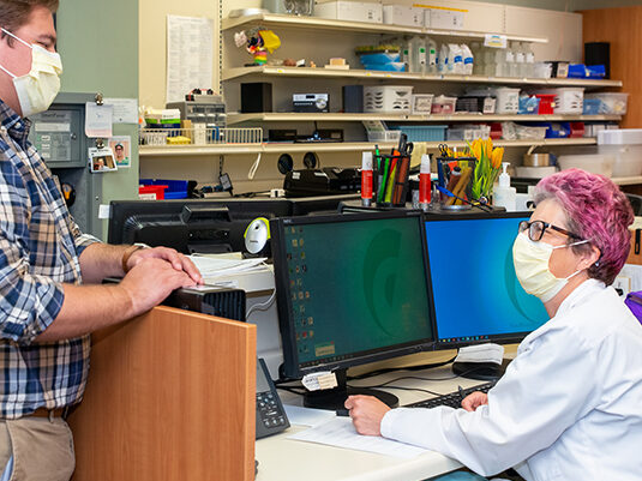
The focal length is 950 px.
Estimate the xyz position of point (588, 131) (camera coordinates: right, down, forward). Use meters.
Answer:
(2.12, -0.87, 7.60)

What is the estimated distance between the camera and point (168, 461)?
1.61 m

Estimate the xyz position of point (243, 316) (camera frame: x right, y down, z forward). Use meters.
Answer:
(-0.14, 0.13, 1.67)

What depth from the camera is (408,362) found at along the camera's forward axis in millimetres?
2619

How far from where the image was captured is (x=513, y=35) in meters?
7.07

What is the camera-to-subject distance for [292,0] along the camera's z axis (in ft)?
17.7

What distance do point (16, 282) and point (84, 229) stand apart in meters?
2.45

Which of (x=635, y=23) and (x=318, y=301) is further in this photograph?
(x=635, y=23)

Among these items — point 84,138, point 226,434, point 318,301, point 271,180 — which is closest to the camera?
point 226,434

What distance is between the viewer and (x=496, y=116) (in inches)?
262

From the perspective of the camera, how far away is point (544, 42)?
7215 millimetres

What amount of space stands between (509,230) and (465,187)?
0.86 ft

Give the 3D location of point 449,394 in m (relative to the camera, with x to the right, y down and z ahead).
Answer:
(0.31, 0.37, 2.29)

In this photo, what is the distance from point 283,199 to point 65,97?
1.39 meters

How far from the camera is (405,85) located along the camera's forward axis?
6333mm

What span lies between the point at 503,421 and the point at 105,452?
759mm

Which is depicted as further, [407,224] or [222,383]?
[407,224]

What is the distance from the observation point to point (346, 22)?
5479mm

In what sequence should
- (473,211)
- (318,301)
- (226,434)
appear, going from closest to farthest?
(226,434) < (318,301) < (473,211)

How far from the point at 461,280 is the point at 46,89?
1.17m

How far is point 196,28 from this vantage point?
5.20 m

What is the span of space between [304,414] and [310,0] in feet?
12.4

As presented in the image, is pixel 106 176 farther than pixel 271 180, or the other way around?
pixel 271 180
